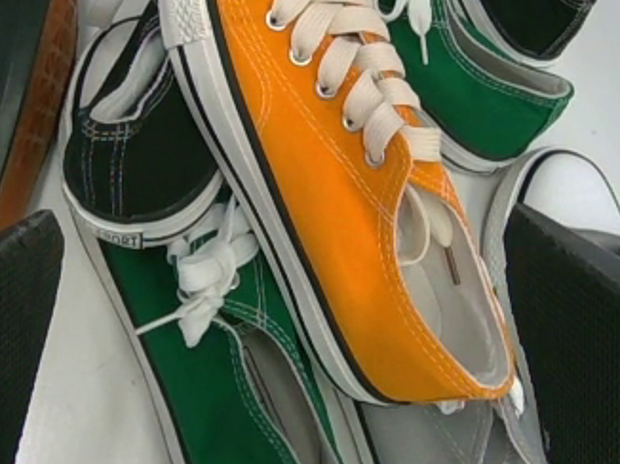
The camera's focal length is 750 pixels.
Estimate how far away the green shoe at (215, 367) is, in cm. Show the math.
Actual size ≈ 6.8 cm
Endpoints: (153, 393), (296, 335)
Apparent size = sqrt((296 - 153)^2 + (393 - 335)^2) = 154 px
Depth = focal length * actual size / apparent size = 750 * 6.8 / 154 = 33.1 cm
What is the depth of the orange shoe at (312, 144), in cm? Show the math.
Actual size ≈ 8.2 cm
Endpoints: (231, 185), (414, 95)
Apparent size = sqrt((414 - 231)^2 + (185 - 95)^2) = 204 px
Depth = focal length * actual size / apparent size = 750 * 8.2 / 204 = 30.1 cm
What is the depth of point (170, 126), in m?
0.30
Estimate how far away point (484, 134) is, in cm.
41.4
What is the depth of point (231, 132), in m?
0.29
